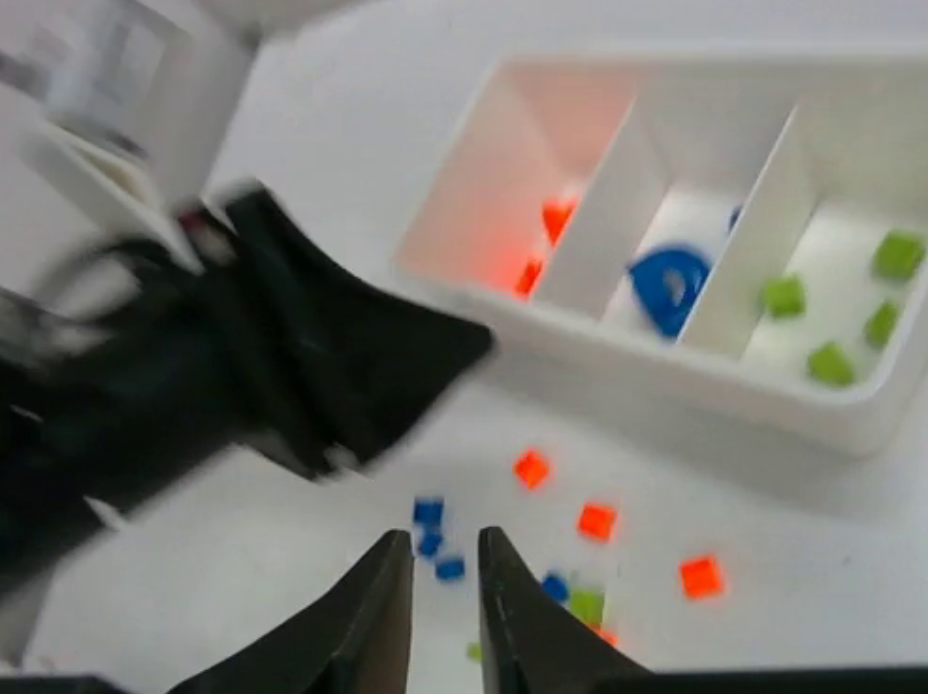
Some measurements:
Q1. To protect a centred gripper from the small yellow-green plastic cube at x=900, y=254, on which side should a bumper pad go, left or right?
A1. right

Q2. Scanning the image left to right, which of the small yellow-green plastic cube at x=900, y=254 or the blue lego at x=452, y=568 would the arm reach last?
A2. the small yellow-green plastic cube

